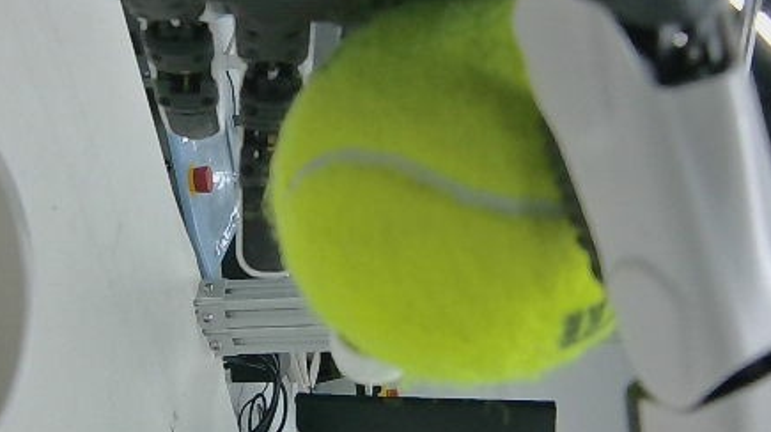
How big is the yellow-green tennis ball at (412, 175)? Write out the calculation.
Real span ~ 5.2 cm
Endpoints: (366, 25), (477, 382)
Span in the image = sqrt((477 - 366)**2 + (382 - 25)**2) = 374 px
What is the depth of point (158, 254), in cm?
62.7
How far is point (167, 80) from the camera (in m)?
0.183
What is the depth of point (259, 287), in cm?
72.9
